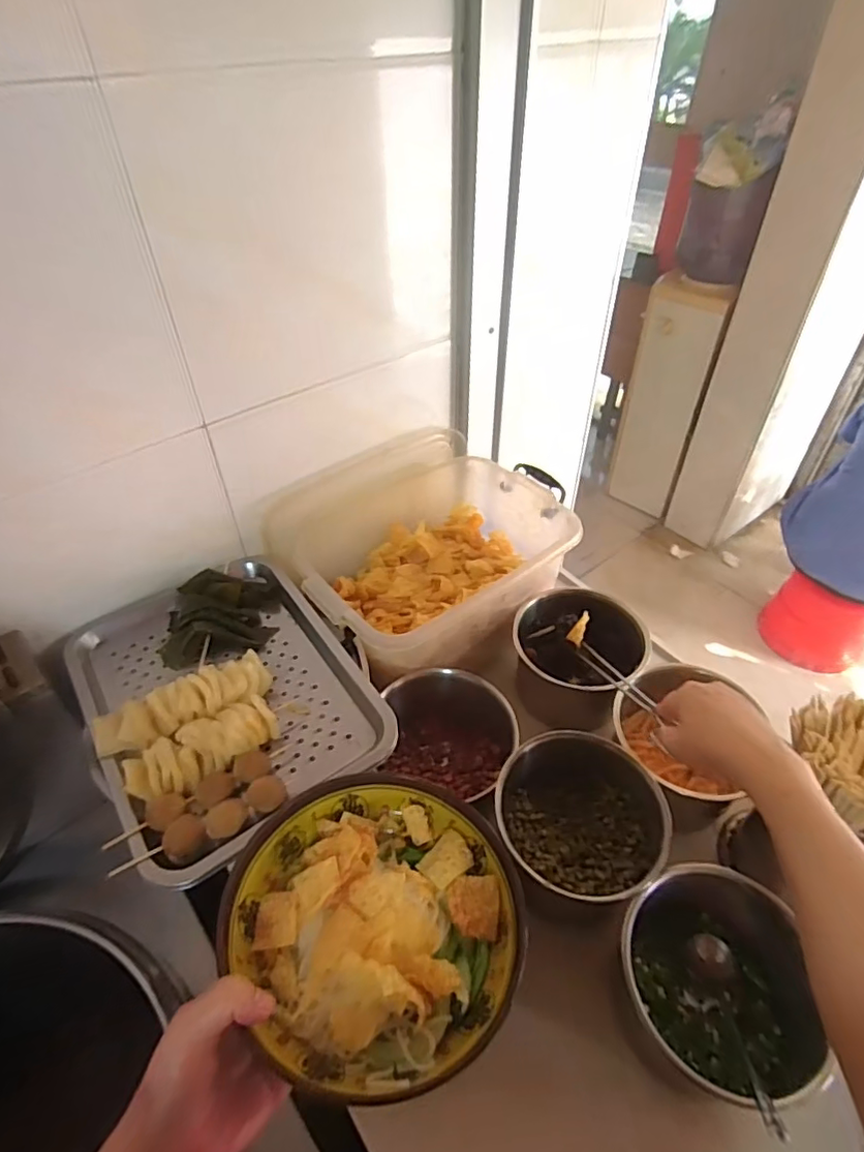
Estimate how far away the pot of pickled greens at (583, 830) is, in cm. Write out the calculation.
Edge pixels: (496, 819), (672, 819)
Actual size ≈ 19.1 cm
Size in pixels = 672 − 496 = 176 px
Focal length ≈ 590 px
Distance = focal length × actual size ÷ size in pixels = 590 × 19.1 ÷ 176 = 64.0 cm
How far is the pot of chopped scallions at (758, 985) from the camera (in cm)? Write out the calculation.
Edge pixels: (682, 864), (754, 1109)
Actual size ≈ 23.8 cm
Size in pixels = √((754 − 682)² + (1109 − 864)²) = 255 px
Distance = focal length × actual size ÷ size in pixels = 590 × 23.8 ÷ 255 = 55.1 cm
